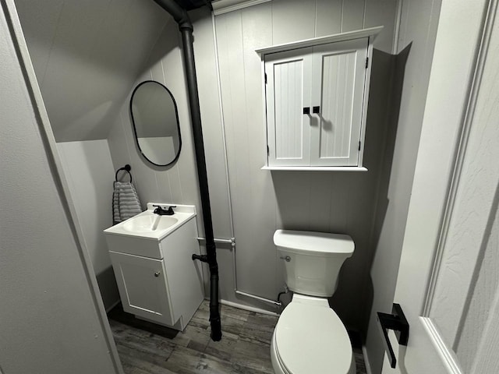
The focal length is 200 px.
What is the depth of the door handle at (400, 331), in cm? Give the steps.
Endpoints: (379, 311), (394, 368)
Physical size ≈ 15.1 cm
Size in the image = sqrt((394 - 379)^2 + (368 - 311)^2) = 59 px
Distance = focal length * physical size / size in the image = 200 * 15.1 / 59 = 51.2 cm
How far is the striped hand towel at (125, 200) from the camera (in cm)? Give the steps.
Endpoints: (116, 181), (116, 224)
Physical size ≈ 39.5 cm
Size in the image = 224 - 181 = 43 px
Distance = focal length * physical size / size in the image = 200 * 39.5 / 43 = 183.7 cm
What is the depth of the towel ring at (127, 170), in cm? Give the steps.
Endpoints: (130, 165), (130, 181)
Physical size ≈ 14.6 cm
Size in the image = 181 - 165 = 16 px
Distance = focal length * physical size / size in the image = 200 * 14.6 / 16 = 182.5 cm
